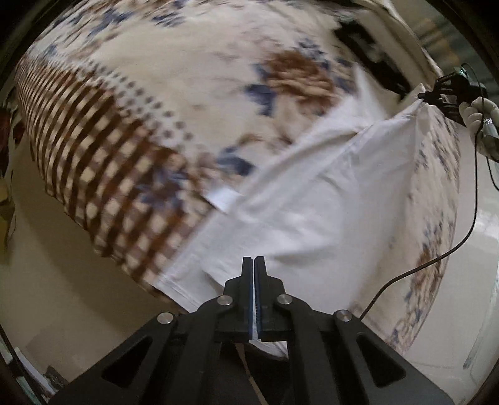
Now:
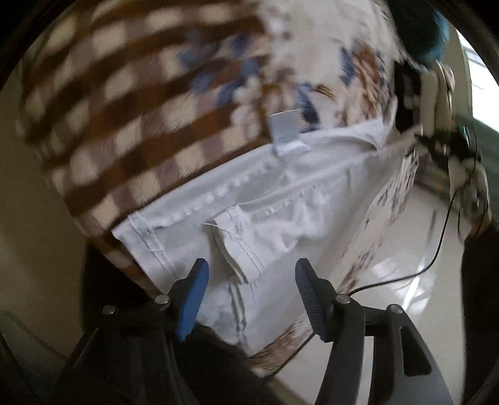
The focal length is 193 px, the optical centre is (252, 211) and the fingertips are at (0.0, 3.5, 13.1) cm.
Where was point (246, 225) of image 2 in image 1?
[226, 263]
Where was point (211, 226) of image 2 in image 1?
[203, 271]
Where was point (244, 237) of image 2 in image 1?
[229, 271]
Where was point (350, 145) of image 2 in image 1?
[308, 156]
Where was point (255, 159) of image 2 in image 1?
[209, 224]
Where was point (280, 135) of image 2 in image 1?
[218, 200]
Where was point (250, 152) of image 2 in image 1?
[206, 220]
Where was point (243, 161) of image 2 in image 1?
[201, 228]
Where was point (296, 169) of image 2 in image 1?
[250, 211]
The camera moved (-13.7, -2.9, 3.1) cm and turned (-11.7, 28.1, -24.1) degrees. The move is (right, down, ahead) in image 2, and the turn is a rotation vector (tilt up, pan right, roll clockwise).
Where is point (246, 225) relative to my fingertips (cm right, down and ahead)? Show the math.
In image 1: (226, 263)
Lens distortion: small
Corrected for the turn = (226, 263) rotated by (11.7, -28.1, 24.1) degrees = (102, 189)
Disparity in x = 102 − 246 = -144 px
Pixels from centre = 102 − 252 = -150 px
Depth = (focal length × move right − pixels from centre × move ahead) / disparity = (193 × (-13.7) − (-150) × 3.1) / (-144) = (-2644.1 − (-465)) / (-144) = -2179.1 / (-144) = 15.1 cm
Right of the camera = (x − centre x) × depth / focal length = (246 − 252) × 15.1 / 193 = -0.5 cm
Down from the camera = (y − centre y) × depth / focal length = (225 − 211) × 15.1 / 193 = 1.1 cm
Offset = (right, down, depth) − fingertips = (-0.5, 1.1, 15.1) − (0.0, 3.5, 13.1) = (-0.5, -2.4, 2.0) cm
Between the fingers? no
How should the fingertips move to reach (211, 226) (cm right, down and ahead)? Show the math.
In image 1: (203, 271)
Lens distortion: small
Corrected for the turn = (203, 271) rotated by (11.7, -28.1, 24.1) degrees = (63, 187)
Disparity in x = 63 − 211 = -148 px
Pixels from centre = 63 − 252 = -189 px
Depth = (focal length × move right − pixels from centre × move ahead) / disparity = (193 × (-13.7) − (-189) × 3.1) / (-148) = (-2644.1 − (-585.9)) / (-148) = -2058.2 / (-148) = 13.9 cm
Right of the camera = (x − centre x) × depth / focal length = (211 − 252) × 13.9 / 193 = -3.0 cm
Down from the camera = (y − centre y) × depth / focal length = (226 − 211) × 13.9 / 193 = 1.1 cm
Offset = (right, down, depth) − fingertips = (-3.0, 1.1, 13.9) − (0.0, 3.5, 13.1) = (-3.0, -2.4, 0.8) cm
Between the fingers? no
